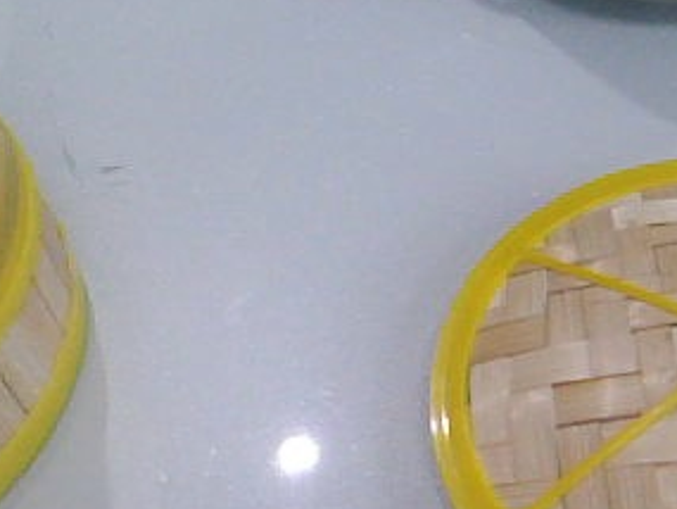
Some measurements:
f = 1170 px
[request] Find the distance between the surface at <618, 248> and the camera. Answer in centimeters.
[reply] 42.6 centimeters.
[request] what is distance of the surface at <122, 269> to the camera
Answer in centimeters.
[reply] 49.1 centimeters.
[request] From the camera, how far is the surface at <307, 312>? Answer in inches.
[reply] 18.2 inches.
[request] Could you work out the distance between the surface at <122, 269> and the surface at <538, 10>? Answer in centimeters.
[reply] 23.3 centimeters.
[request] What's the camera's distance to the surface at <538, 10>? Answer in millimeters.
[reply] 563 millimeters.
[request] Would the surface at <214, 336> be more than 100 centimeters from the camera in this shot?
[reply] No.
